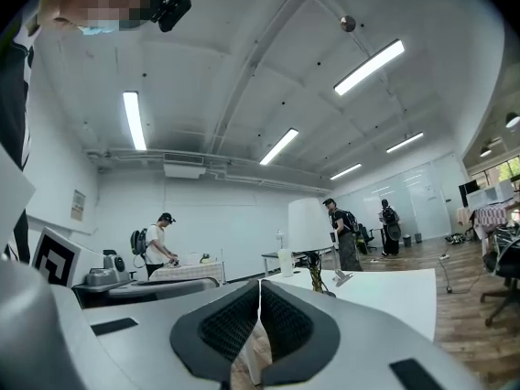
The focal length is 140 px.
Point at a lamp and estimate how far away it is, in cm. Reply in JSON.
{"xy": [308, 230], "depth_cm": 40.2}
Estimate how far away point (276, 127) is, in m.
2.98
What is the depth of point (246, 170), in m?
3.90
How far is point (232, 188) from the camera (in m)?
3.73
